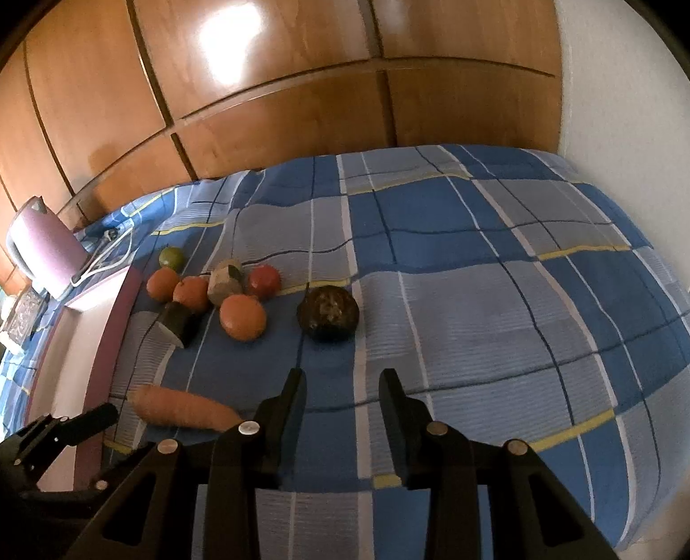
Need the closer of point (279,507) and the dark round fruit at (328,311) to the camera.
point (279,507)

Order the carrot at (183,407) and point (160,127) by distance to the camera: which is closest?
carrot at (183,407)

From the camera, how far is point (518,246)? Measure in mm.
222

How far do you reckon the carrot at (183,407) is from the dark round fruit at (328,311)? Measure in mm.
118

